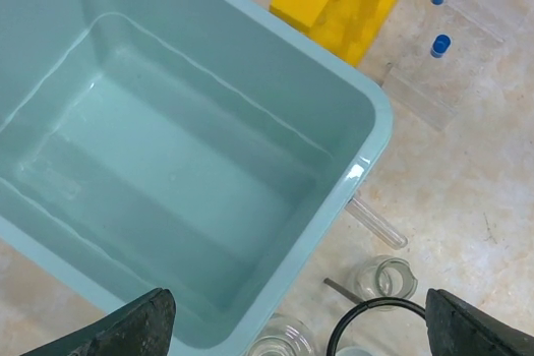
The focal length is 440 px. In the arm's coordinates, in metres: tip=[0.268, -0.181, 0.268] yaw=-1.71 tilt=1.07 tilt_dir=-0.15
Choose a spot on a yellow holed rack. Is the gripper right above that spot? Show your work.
Yellow holed rack: at (340, 22)
Going straight down, the gripper lands at: (291, 321)
Gap right in the image ≈ 0.044 m
Gap up in the image ≈ 0.278 m
Image right, in the arm's axes = (cos(yaw), sin(yaw)) = (cos(-1.71), sin(-1.71)) = (-0.139, -0.990)
Image up, in the arm's axes = (-sin(yaw), cos(yaw)) = (0.990, -0.139)
Move = gap right × image right + gap up × image up = 0.044 × (-0.139, -0.990) + 0.278 × (0.990, -0.139) = (0.269, -0.082) m
Target = tip + move = (0.268, -0.181) + (0.269, -0.082) = (0.537, -0.263) m
Length of the move = √(0.269² + (-0.082)²) = 0.281 m
Lined up (within 0.02 m)? 0.281 ≥ 0.02, so no
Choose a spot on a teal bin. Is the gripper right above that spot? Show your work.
Teal bin: at (145, 132)
Going straight down, the gripper lands at: (291, 321)
Gap right in the image ≈ -0.138 m
Gap up in the image ≈ 0.173 m
Image right, in the arm's axes = (cos(yaw), sin(yaw)) = (cos(-1.71), sin(-1.71)) = (-0.139, -0.990)
Image up, in the arm's axes = (-sin(yaw), cos(yaw)) = (0.990, -0.139)
Move = gap right × image right + gap up × image up = -0.138 × (-0.139, -0.990) + 0.173 × (0.990, -0.139) = (0.190, 0.113) m
Target = tip + move = (0.268, -0.181) + (0.190, 0.113) = (0.458, -0.068) m
Length of the move = √(0.190² + 0.113²) = 0.221 m
Lined up (within 0.02 m)? 0.221 ≥ 0.02, so no
